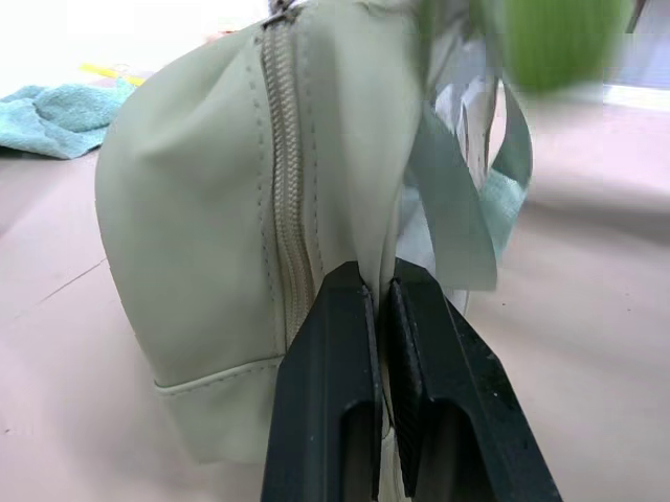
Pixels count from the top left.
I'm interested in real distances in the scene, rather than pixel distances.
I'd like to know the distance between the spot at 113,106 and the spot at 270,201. 44.2 cm
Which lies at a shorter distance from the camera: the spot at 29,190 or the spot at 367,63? the spot at 367,63
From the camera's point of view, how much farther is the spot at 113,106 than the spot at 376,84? 36.7 cm
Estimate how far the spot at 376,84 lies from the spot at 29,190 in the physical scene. 39.7 cm
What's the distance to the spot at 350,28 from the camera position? 8.1 cm
